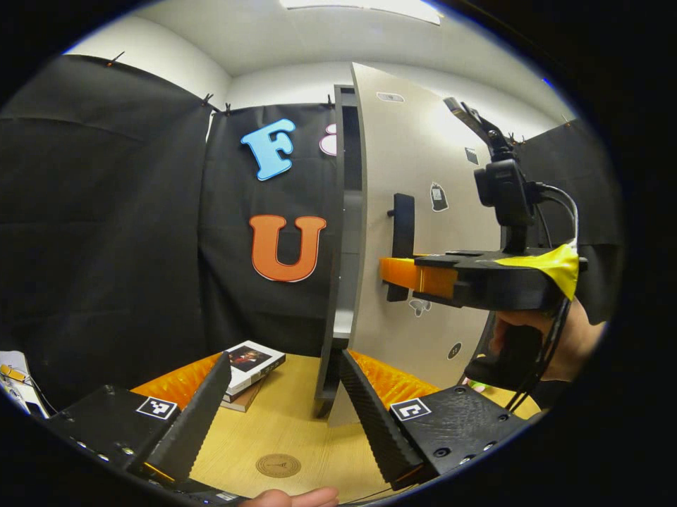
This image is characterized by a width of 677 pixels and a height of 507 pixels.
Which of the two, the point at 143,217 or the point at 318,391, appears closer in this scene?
the point at 318,391

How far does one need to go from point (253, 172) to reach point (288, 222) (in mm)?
304

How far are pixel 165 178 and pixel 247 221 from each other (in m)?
0.393

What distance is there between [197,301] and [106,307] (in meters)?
0.411

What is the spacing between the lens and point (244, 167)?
854 millimetres

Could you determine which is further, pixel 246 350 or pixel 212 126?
pixel 212 126

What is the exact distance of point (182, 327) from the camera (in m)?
0.710

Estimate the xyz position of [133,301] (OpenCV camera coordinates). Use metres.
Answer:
(-0.681, 0.190, 0.512)

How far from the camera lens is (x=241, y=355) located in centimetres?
57.3

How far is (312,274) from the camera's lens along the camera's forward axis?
83.4 cm

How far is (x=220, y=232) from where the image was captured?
82.5cm

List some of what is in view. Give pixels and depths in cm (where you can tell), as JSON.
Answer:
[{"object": "dark upright handle", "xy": [403, 236]}, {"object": "cabinet", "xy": [340, 232], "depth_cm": 38.8}, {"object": "wooden tabletop", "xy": [295, 429]}, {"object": "round coaster", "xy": [278, 465]}]

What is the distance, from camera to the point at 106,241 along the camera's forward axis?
1.362ft

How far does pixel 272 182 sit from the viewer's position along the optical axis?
2.822 feet

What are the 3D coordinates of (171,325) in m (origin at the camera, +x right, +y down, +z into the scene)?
(-0.636, 0.327, 0.657)

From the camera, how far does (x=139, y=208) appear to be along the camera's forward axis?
524 mm

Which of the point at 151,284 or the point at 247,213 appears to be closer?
the point at 151,284

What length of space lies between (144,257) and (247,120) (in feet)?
2.820
